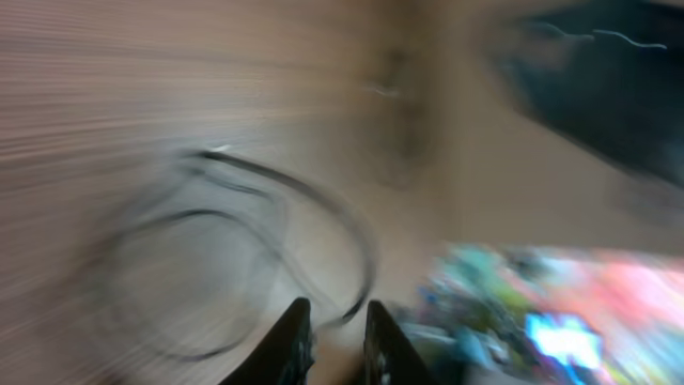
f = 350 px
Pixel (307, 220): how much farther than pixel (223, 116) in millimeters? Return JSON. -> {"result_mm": 103}
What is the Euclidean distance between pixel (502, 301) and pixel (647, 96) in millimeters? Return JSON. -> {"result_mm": 2540}
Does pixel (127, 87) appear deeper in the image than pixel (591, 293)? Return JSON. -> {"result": false}
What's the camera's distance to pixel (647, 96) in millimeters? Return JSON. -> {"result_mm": 160}
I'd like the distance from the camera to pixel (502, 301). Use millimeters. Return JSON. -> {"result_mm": 2377}
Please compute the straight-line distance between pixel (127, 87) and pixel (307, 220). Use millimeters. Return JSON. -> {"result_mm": 220}
